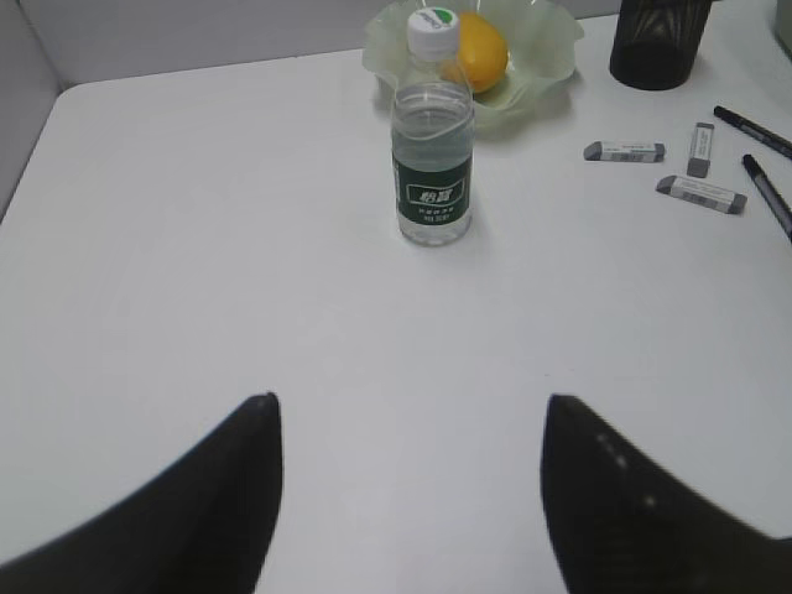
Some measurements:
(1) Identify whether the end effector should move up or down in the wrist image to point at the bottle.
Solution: Up, toward the bottle.
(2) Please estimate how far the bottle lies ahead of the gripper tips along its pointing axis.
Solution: I'd say 12.4 inches.
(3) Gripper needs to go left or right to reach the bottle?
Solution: From what I can see, right.
